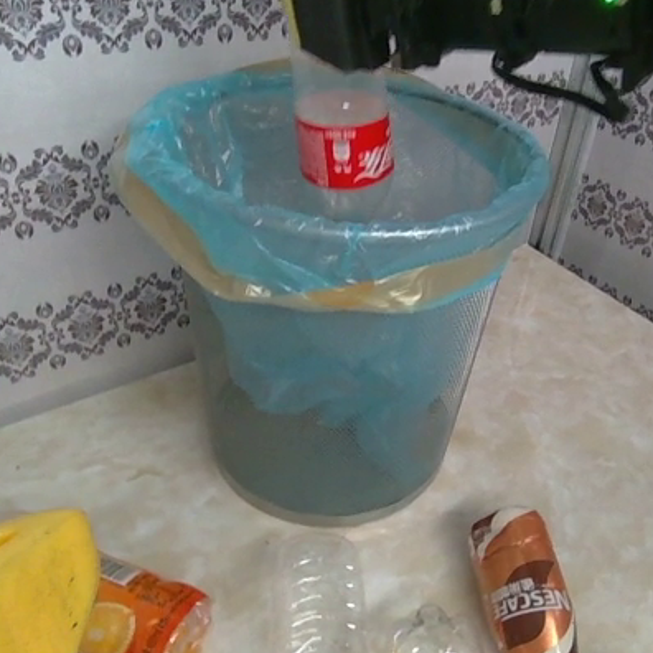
Is it necessary for the bin @ (x=337, y=406) to move right to become aligned with the motionless gripper?
yep
The gripper should back off from the red-labelled bottle @ (x=347, y=145); which way should it move sideways?
right
In screen terms, is the bin @ (x=337, y=406) up or down from the red-labelled bottle @ (x=347, y=145)?
down
